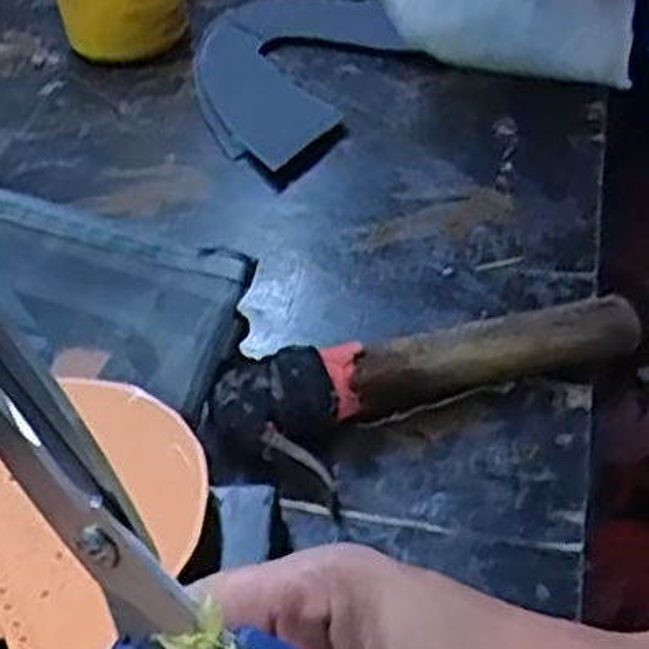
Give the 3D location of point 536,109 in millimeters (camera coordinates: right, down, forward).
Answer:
(146, -148, 700)

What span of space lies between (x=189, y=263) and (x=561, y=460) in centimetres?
20.7

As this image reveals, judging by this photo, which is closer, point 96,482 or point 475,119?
point 96,482

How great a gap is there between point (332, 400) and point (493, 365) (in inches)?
3.26

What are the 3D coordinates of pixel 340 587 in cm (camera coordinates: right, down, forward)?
(0.4, 6.3, 24.4)

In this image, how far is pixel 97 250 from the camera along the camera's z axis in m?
0.531

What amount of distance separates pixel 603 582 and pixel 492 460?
0.593 meters

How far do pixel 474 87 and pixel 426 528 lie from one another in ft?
1.251

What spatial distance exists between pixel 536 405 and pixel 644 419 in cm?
70.2

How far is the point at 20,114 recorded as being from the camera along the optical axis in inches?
30.23

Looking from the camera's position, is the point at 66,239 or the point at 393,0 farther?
the point at 393,0

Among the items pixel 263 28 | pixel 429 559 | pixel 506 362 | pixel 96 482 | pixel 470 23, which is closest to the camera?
pixel 96 482

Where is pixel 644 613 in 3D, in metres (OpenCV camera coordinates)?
(0.324, 0.292, 1.023)

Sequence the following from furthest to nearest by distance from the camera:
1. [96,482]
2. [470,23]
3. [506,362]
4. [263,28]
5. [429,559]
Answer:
1. [263,28]
2. [470,23]
3. [506,362]
4. [429,559]
5. [96,482]

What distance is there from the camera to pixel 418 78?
75.6cm

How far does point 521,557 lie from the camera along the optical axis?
1.485 feet

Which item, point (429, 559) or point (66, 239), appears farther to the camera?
point (66, 239)

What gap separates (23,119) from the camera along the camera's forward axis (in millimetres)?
762

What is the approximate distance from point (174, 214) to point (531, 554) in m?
0.333

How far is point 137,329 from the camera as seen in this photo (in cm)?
52.5

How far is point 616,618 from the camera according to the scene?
3.367 feet

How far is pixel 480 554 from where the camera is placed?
17.93 inches

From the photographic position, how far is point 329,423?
0.492m
